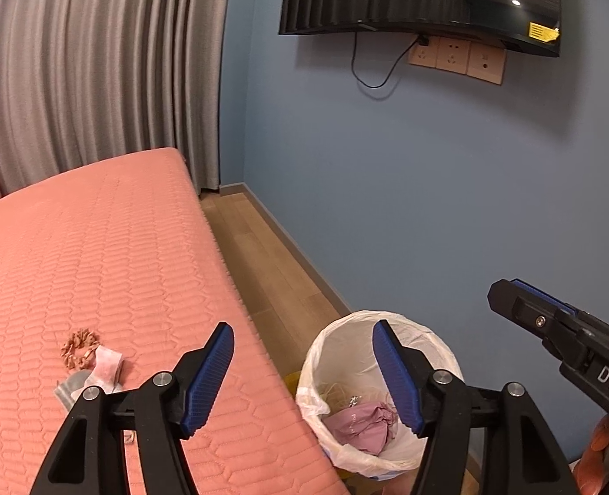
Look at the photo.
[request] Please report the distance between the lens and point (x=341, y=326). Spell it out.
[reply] Three hundred ninety-three millimetres.
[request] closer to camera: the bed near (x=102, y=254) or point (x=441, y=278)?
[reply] The bed near (x=102, y=254).
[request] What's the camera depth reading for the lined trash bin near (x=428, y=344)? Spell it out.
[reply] Three hundred eighty-six millimetres.
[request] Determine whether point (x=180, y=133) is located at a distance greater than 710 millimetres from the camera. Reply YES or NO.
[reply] YES.
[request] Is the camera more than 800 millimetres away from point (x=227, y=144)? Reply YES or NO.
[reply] YES.
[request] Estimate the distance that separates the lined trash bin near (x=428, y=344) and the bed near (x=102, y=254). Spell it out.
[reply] Six hundred fifty-five millimetres.
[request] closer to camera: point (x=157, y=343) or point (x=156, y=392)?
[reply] Point (x=156, y=392).
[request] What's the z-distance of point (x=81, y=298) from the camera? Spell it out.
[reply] Three hundred fifty-eight millimetres.
